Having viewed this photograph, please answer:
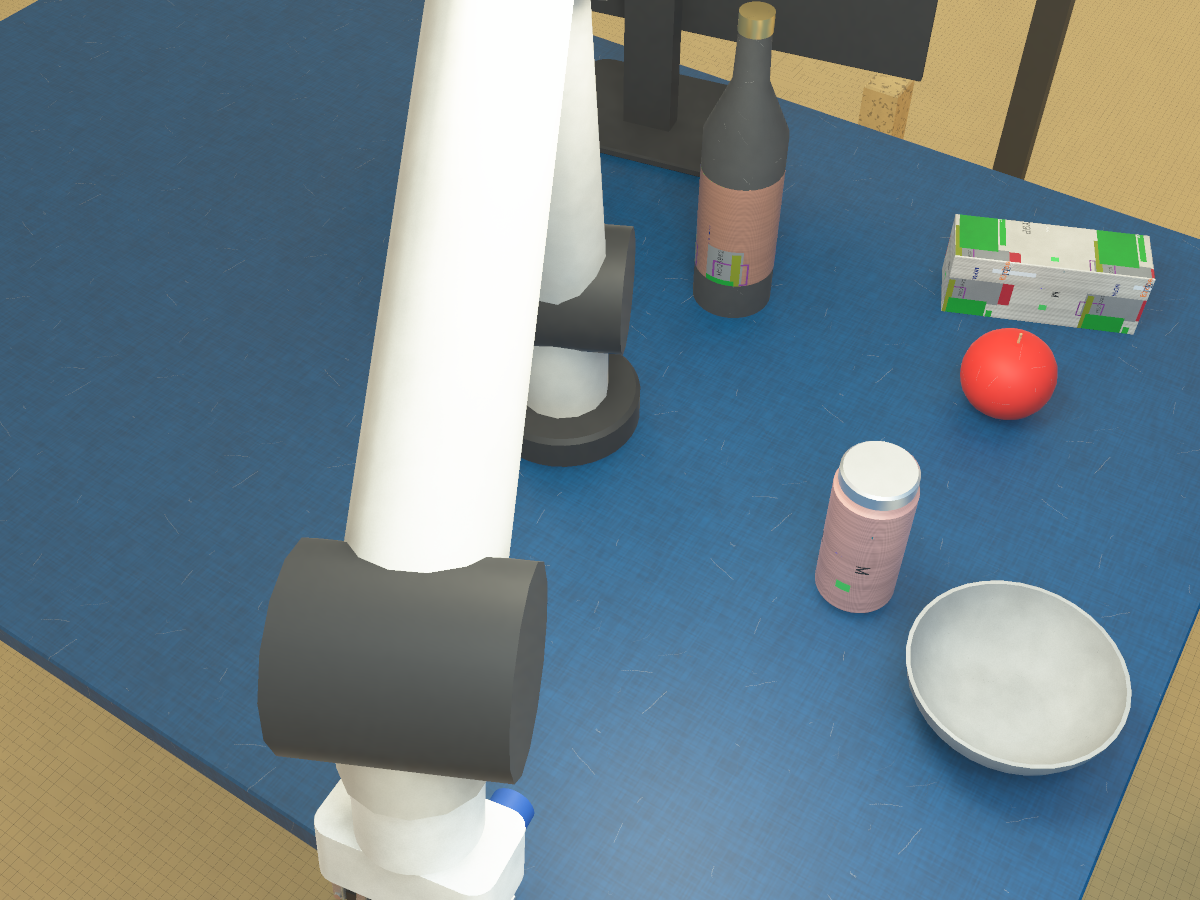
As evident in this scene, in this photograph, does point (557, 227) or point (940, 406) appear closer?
point (557, 227)

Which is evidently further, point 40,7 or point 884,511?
point 40,7

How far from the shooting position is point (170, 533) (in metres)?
1.09

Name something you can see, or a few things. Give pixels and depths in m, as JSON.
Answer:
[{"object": "monitor", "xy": [800, 29], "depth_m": 1.342}, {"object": "jar", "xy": [867, 526], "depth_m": 0.954}]

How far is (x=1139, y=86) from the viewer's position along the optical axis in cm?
315.0

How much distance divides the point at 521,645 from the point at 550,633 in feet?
1.48

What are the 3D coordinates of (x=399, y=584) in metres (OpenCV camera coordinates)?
(-0.089, 0.060, 0.586)

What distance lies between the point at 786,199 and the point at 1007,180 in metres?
0.24

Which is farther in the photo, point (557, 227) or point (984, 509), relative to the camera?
point (984, 509)

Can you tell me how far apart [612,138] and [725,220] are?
0.32 meters

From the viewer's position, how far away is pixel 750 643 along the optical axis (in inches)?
40.17

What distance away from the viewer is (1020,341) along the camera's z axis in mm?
1137

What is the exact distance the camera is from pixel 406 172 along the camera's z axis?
2.165 feet

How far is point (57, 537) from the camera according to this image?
109.3 cm

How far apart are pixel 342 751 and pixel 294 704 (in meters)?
0.03

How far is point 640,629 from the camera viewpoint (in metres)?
1.03

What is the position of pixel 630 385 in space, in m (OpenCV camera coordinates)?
(0.027, -0.057, 1.161)

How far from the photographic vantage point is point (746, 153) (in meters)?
1.13
